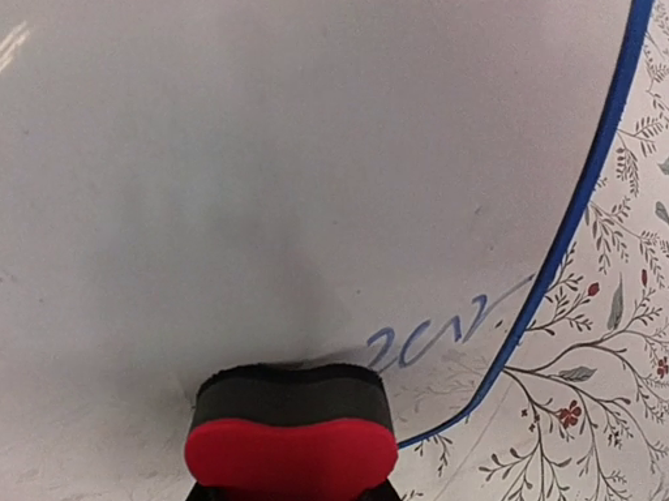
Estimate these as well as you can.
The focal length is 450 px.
For the short blue marker trace located at (436, 338) to get to the red eraser located at (292, 449), it must be dragged across the image to the left.
Vertical direction of the short blue marker trace located at (436, 338) from the red eraser located at (292, 449) in the frame: up
